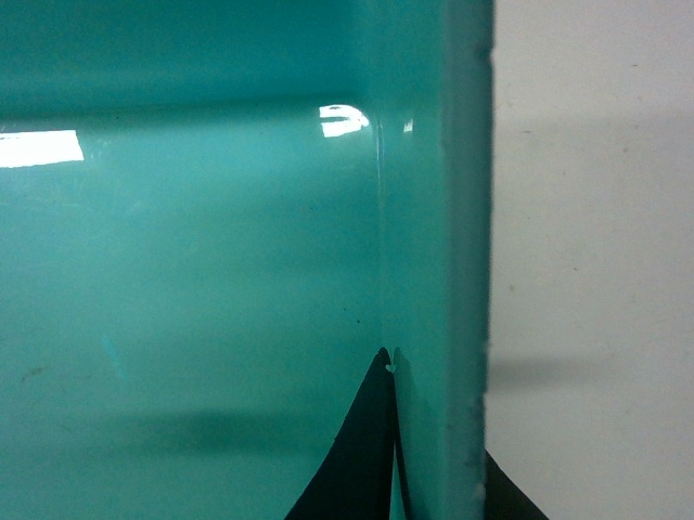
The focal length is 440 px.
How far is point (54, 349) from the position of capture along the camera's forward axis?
14.8 centimetres

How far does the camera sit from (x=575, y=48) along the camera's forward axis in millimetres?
144

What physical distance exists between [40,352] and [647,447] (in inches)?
8.58

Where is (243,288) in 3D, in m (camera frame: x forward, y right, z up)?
(0.144, -0.037, -0.007)

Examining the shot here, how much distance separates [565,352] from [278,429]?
104mm

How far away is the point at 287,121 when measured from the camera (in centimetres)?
13.6

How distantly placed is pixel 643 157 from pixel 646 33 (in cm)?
4.2

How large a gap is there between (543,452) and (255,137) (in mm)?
149

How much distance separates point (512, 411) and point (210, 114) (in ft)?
0.473

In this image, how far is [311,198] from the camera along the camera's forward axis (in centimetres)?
14.0

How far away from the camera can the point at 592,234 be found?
0.149m

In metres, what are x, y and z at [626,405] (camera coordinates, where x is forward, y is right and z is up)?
(0.156, 0.098, -0.049)

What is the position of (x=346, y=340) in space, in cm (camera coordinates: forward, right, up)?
(14.4, -0.3, -2.4)

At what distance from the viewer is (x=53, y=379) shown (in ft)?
0.491

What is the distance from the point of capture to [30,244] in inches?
5.62

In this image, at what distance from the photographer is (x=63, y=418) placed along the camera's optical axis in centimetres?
15.1

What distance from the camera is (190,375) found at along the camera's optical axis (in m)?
0.148

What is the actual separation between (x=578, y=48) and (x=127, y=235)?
162 millimetres
